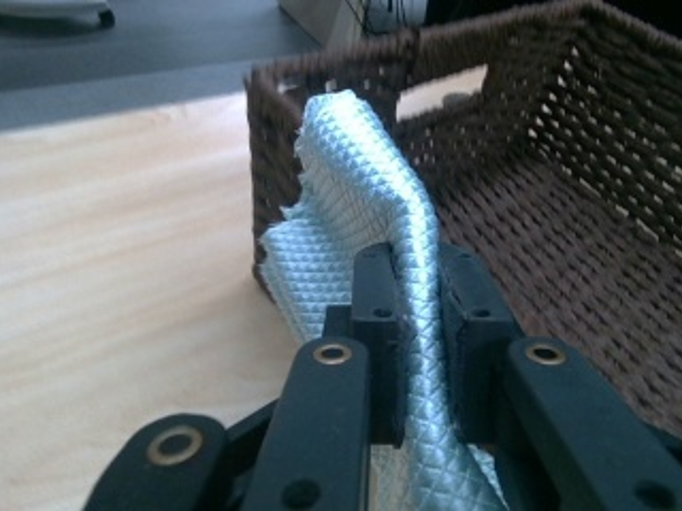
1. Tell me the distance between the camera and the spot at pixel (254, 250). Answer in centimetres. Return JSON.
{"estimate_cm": 27.1}
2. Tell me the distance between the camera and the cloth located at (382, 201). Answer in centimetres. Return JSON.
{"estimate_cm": 10.6}
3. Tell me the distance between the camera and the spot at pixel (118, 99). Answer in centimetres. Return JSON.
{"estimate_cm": 132.7}
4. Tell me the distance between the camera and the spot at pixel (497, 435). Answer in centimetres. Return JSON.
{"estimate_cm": 7.6}
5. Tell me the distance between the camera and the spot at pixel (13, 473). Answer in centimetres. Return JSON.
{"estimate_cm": 18.6}
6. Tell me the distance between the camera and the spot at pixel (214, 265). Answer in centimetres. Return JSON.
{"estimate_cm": 26.5}
